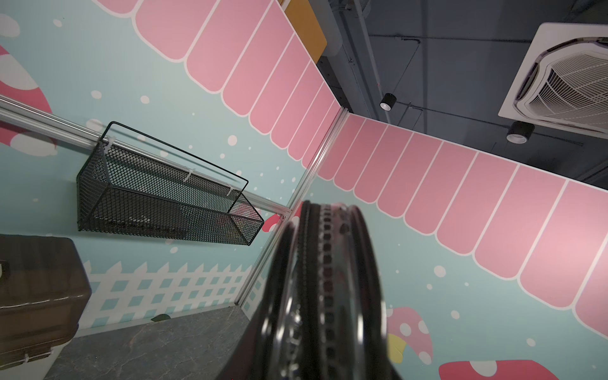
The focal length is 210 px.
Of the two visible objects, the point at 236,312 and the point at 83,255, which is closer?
the point at 83,255

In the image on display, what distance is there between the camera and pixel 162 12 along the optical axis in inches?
16.81

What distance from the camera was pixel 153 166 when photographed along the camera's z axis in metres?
0.49

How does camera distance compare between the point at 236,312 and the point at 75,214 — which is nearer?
the point at 75,214

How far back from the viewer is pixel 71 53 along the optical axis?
0.36m

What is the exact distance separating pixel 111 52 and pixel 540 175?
3.483 feet

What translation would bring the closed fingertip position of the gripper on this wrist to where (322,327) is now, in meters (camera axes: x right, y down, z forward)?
(0.004, -0.013, -0.036)

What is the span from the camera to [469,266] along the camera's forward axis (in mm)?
616

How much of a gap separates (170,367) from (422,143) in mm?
991

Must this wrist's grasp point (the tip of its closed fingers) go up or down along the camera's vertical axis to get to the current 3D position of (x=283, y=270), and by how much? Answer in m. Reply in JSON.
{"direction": "up", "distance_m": 0.024}

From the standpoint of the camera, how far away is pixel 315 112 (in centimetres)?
88.1

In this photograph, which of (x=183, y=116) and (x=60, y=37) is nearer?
(x=60, y=37)

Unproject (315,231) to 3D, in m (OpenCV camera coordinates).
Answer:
(0.003, 0.015, 0.072)

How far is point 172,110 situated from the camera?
50.2 centimetres

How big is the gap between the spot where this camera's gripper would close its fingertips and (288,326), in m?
0.04

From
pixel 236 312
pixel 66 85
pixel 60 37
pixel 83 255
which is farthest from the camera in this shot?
pixel 236 312

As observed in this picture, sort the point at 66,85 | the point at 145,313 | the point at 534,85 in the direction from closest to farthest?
the point at 66,85 → the point at 145,313 → the point at 534,85

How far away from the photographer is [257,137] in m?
0.71

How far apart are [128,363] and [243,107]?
669mm

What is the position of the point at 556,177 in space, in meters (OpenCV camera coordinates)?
(0.684, -0.017, 0.580)

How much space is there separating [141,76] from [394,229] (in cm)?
80.0

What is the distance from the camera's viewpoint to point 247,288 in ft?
3.11

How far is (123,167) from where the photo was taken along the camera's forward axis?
453 millimetres

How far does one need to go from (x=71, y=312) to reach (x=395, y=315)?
30.16 inches

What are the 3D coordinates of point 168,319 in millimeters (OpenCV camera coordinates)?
(-431, 395, 662)

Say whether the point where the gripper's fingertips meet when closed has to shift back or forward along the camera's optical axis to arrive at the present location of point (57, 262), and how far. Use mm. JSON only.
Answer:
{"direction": "forward", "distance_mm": 276}

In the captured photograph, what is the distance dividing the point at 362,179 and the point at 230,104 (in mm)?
543
